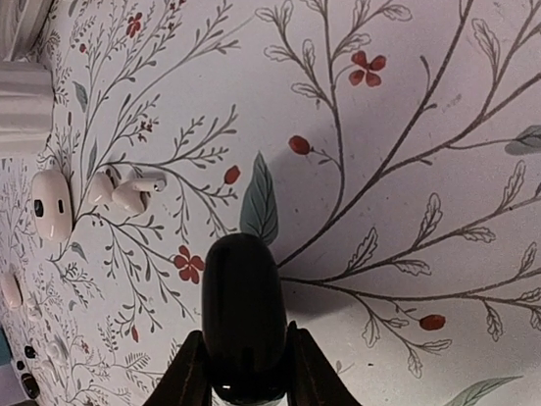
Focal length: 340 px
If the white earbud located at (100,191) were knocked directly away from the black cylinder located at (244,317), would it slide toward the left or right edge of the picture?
left
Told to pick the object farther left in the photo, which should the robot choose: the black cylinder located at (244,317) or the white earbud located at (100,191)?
the white earbud
